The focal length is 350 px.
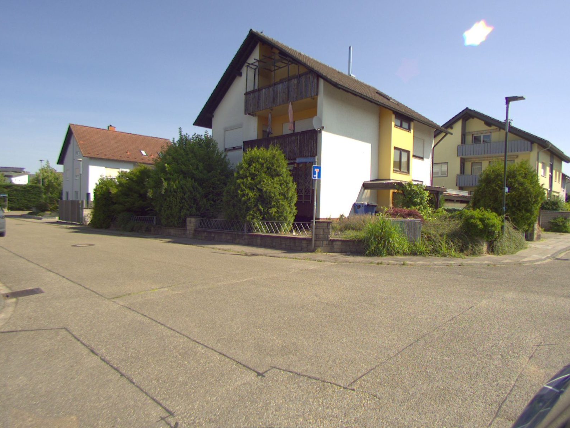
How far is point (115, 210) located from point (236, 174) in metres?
12.3

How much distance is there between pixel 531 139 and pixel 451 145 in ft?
22.0

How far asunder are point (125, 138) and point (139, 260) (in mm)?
42602

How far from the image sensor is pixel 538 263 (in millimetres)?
10113

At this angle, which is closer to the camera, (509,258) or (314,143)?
(509,258)

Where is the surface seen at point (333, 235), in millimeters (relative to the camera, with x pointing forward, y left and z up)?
(13322, -1822, -789)

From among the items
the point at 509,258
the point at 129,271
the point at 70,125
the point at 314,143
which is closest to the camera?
the point at 129,271

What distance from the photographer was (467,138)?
36.0 meters

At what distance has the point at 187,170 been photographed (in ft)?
61.5

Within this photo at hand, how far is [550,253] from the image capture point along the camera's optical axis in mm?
12565

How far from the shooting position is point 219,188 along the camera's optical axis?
1920cm

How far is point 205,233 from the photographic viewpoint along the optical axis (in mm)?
16119

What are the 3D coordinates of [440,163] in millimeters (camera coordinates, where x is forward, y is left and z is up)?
(36808, -15889, 4917)

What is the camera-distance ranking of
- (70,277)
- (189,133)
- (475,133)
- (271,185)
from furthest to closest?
(475,133) > (189,133) > (271,185) > (70,277)

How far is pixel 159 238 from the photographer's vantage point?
53.9 ft

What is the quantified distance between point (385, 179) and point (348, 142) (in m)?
2.92

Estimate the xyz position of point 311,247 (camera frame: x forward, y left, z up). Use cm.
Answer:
(1200, -87, -109)

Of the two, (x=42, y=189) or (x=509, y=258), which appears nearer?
(x=509, y=258)

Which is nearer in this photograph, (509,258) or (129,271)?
(129,271)

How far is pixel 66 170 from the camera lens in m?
46.3

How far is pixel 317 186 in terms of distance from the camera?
17.0m

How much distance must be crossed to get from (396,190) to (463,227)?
876 cm

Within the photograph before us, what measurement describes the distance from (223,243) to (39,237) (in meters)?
9.03
